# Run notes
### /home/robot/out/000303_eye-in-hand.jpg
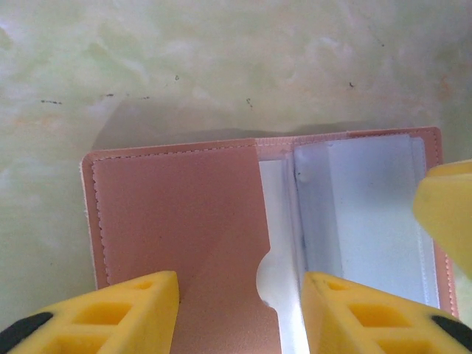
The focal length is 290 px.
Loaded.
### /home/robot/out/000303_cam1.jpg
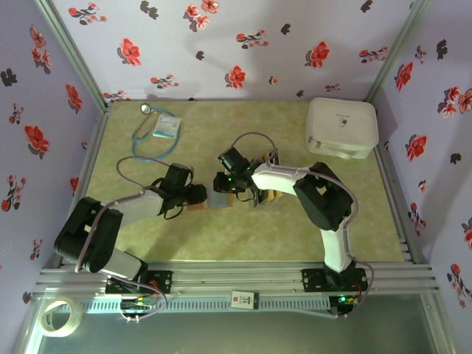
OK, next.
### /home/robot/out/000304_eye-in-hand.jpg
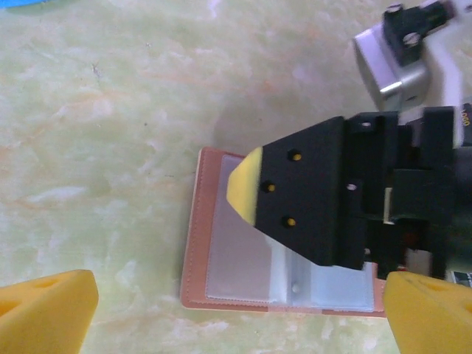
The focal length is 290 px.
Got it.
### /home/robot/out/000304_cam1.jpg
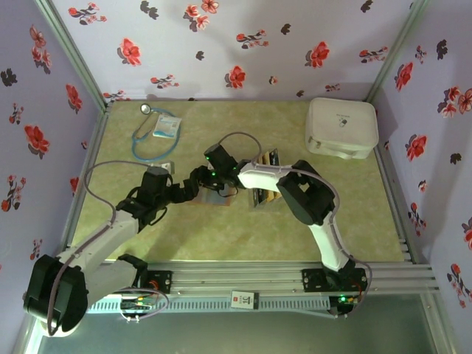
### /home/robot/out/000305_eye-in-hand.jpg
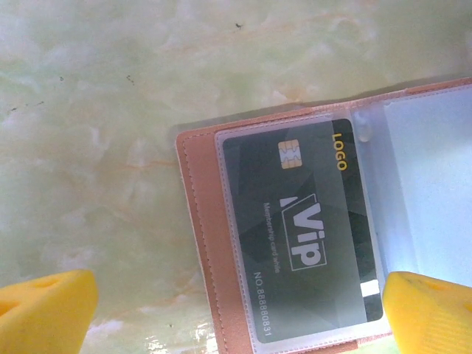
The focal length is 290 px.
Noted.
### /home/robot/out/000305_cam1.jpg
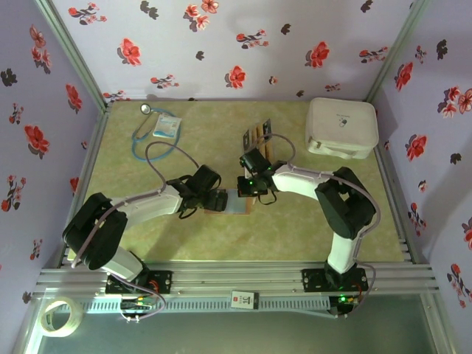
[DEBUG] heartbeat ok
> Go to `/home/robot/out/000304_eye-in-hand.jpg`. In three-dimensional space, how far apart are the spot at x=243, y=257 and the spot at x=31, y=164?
About 143 millimetres apart.
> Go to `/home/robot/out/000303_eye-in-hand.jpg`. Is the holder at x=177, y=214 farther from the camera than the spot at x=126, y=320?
Yes
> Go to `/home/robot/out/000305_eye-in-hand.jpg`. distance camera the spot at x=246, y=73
I'd say 128 millimetres.
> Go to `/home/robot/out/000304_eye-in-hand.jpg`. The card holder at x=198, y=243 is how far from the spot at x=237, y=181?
~67 millimetres
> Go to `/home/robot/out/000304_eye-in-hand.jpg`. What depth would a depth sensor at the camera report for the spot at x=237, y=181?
It's about 145 millimetres away.
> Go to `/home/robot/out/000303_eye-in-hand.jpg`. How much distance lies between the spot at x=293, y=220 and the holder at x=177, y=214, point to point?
Somewhere around 50 millimetres.
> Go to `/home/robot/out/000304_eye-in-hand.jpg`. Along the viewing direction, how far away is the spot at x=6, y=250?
Around 154 millimetres.
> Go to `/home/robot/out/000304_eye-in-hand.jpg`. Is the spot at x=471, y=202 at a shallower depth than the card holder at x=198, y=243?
Yes
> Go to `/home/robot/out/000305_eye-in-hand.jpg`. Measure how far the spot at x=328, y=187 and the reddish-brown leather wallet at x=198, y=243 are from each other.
approx 60 millimetres
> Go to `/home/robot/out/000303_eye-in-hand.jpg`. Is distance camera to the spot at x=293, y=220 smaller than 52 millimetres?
No
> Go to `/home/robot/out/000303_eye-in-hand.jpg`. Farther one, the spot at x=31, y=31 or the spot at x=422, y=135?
The spot at x=422, y=135, I'd say.
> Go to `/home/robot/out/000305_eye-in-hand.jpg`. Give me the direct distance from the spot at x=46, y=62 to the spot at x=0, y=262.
Around 87 millimetres, point to point.
